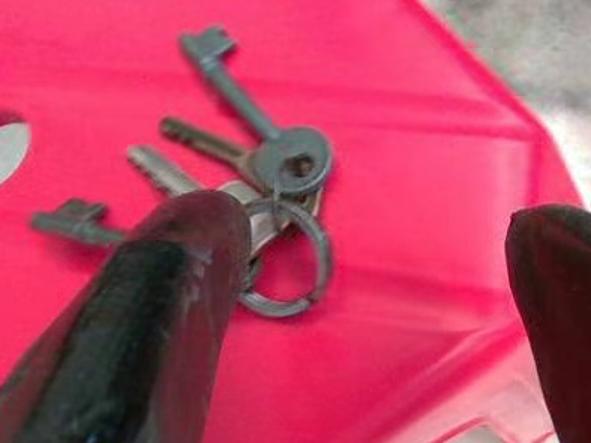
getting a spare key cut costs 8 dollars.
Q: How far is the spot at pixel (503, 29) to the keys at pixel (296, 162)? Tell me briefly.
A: Around 65 cm.
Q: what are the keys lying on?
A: a shiny pinkish-red plastic surface
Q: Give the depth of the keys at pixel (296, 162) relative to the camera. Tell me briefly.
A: Around 16 cm.
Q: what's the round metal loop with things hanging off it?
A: it's a key ring.
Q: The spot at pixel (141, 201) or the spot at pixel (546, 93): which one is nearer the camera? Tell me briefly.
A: The spot at pixel (141, 201) is in front.
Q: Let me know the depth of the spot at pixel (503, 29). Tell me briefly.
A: The depth is 72 cm.
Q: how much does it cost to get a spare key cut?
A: 8 dollars
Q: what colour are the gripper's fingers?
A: they're a very dark red, nearly black.
